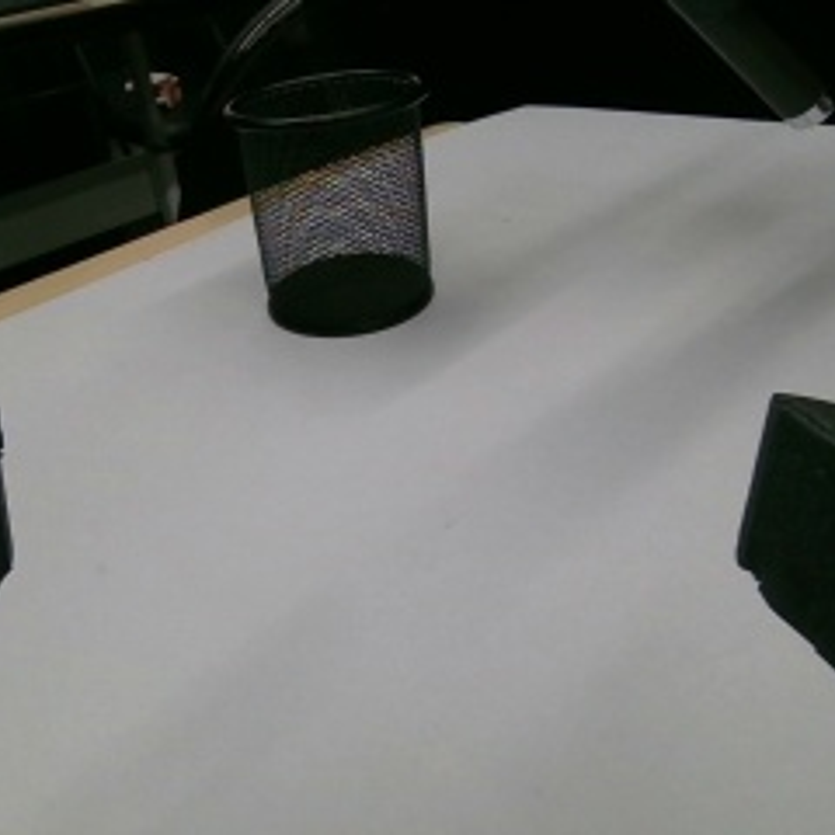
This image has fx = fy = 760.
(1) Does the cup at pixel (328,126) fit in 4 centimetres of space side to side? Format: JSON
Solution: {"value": false}
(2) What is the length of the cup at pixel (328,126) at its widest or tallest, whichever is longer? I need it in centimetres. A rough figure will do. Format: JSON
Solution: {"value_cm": 12}
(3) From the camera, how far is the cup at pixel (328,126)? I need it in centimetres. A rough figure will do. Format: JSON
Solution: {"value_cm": 30}
